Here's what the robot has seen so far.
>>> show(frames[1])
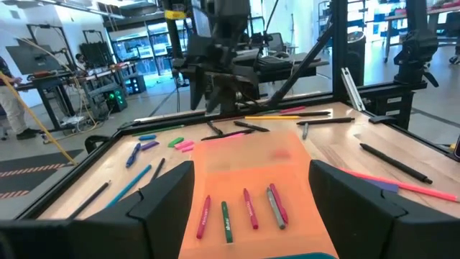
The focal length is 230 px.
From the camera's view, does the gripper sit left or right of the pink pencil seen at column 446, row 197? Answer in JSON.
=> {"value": "left"}
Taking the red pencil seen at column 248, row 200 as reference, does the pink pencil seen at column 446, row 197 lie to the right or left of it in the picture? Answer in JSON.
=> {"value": "right"}
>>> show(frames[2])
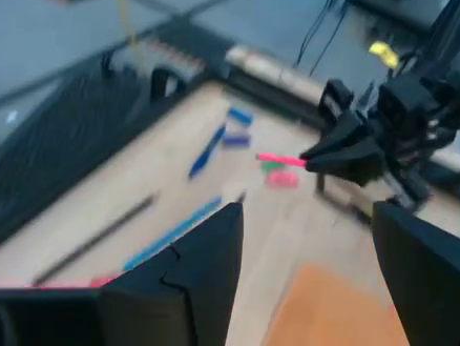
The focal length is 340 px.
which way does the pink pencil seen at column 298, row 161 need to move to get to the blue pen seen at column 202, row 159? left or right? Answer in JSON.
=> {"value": "left"}
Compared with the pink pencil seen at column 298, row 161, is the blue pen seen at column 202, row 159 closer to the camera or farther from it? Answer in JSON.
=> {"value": "farther"}
